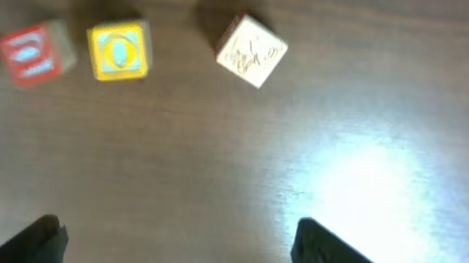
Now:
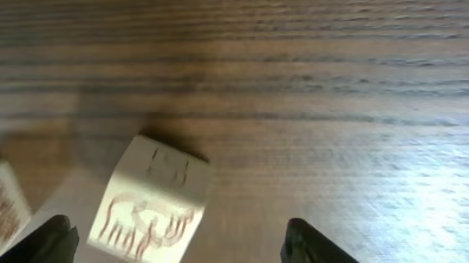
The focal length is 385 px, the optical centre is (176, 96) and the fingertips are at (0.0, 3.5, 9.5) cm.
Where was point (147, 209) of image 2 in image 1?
[257, 42]
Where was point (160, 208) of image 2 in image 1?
[265, 42]
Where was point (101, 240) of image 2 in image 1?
[225, 59]
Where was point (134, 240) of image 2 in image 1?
[244, 60]
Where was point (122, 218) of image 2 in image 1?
[241, 47]
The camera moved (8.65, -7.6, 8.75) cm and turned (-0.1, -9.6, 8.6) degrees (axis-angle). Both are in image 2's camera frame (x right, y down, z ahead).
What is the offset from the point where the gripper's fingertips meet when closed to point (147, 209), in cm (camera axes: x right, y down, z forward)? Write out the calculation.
In image 1: (257, 42)
Lens distortion: small
Without the rotation = (257, 42) rotated by (0.1, 9.6, -8.6) degrees = (318, 22)
Shift in y = 22 - 209 = -187 px
Pixels from centre = 22 - 96 = -74 px
Depth = (focal length · move down - pixels from centre · move ahead) / shift = (385 · (-7.6) - (-74) · 8.75) / (-187) = (-2926 - (-647.5)) / (-187) = -2278.5 / (-187) = 12.2 cm
Right of the camera = (x - centre x) · depth / focal length = (147 - 176) · 12.2 / 385 = -0.9 cm
Down from the camera = (y - centre y) · depth / focal length = (209 - 96) · 12.2 / 385 = 3.6 cm
From the fingertips = (right, down, depth) - fingertips = (-0.9, 3.6, 12.2) - (0.0, 3.5, 9.5) = (-0.9, 0.1, 2.7) cm
Between the fingers? no
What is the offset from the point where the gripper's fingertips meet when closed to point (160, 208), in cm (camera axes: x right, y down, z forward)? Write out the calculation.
In image 1: (265, 42)
Lens distortion: small
Without the rotation = (265, 42) rotated by (0.1, 9.6, -8.6) degrees = (326, 20)
Shift in y = 20 - 208 = -188 px
Pixels from centre = 20 - 96 = -76 px
Depth = (focal length · move down - pixels from centre · move ahead) / shift = (385 · (-7.6) - (-76) · 8.75) / (-188) = (-2926 - (-665)) / (-188) = -2261 / (-188) = 12.0 cm
Right of the camera = (x - centre x) · depth / focal length = (160 - 176) · 12.0 / 385 = -0.5 cm
Down from the camera = (y - centre y) · depth / focal length = (208 - 96) · 12.0 / 385 = 3.5 cm
From the fingertips = (right, down, depth) - fingertips = (-0.5, 3.5, 12.0) - (0.0, 3.5, 9.5) = (-0.5, 0.0, 2.5) cm
Between the fingers? no
